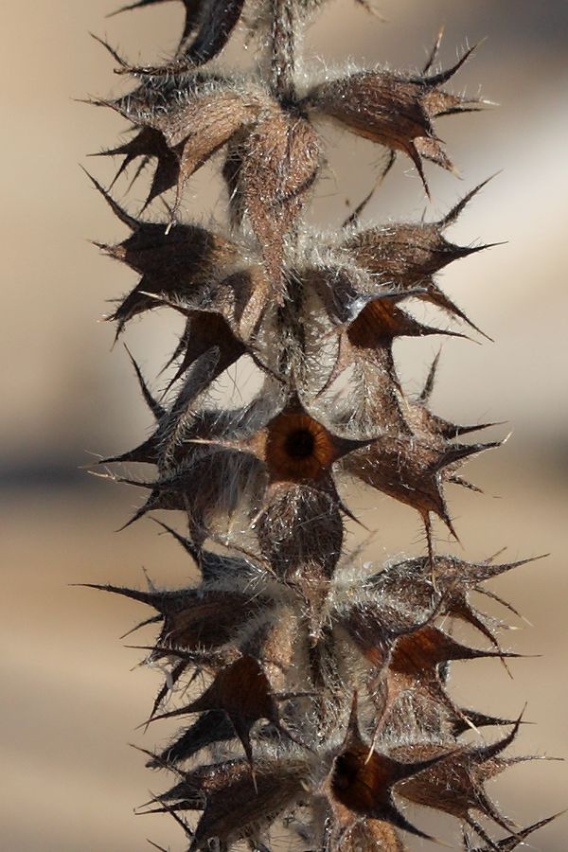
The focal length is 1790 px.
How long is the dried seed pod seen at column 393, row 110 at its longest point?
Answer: roughly 1.0 centimetres
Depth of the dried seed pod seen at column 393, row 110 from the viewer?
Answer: roughly 10.6 centimetres
